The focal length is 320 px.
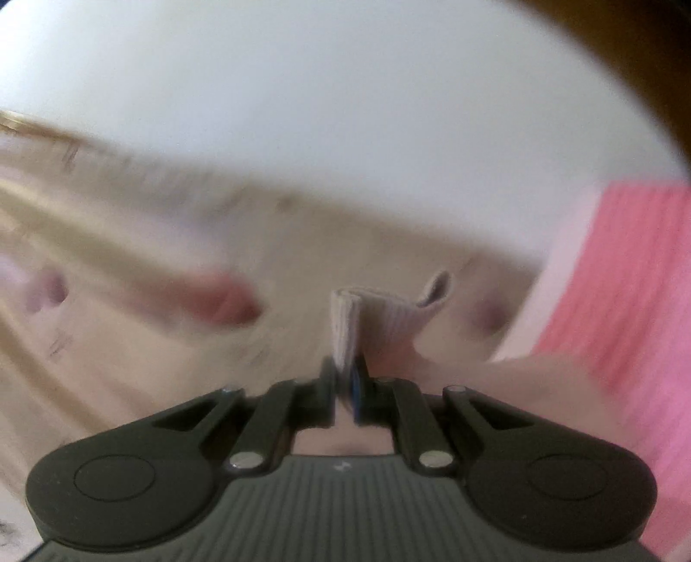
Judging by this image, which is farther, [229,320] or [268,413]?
[229,320]

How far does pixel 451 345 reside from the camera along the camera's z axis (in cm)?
40.4

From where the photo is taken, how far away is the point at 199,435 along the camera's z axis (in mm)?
59

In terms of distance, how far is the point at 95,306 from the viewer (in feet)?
1.402

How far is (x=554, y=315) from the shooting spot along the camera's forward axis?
11.47 inches

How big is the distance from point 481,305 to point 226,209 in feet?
1.194

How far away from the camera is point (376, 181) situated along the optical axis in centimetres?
37.6

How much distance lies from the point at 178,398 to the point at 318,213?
1.274ft

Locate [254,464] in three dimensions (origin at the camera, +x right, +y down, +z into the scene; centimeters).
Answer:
(-1.7, 3.5, 5.2)

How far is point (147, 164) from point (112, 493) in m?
0.470

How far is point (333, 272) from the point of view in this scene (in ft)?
1.305

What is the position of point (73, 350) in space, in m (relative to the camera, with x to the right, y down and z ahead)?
(-0.535, 0.140, 0.452)

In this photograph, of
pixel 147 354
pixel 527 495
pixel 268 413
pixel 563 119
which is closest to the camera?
pixel 527 495

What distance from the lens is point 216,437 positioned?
6.2cm

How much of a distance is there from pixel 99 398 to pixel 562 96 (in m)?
0.937

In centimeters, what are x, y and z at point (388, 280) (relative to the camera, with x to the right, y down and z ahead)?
(5.7, 0.0, 39.9)

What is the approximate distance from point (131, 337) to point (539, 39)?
782 millimetres

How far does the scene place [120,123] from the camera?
0.383m

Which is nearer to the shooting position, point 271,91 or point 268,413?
point 268,413

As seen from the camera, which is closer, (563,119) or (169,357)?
(563,119)

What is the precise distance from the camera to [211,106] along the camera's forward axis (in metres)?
0.373

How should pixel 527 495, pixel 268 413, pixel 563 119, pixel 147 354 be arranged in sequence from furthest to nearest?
pixel 147 354 > pixel 563 119 > pixel 268 413 > pixel 527 495

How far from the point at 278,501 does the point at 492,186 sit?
41.2cm
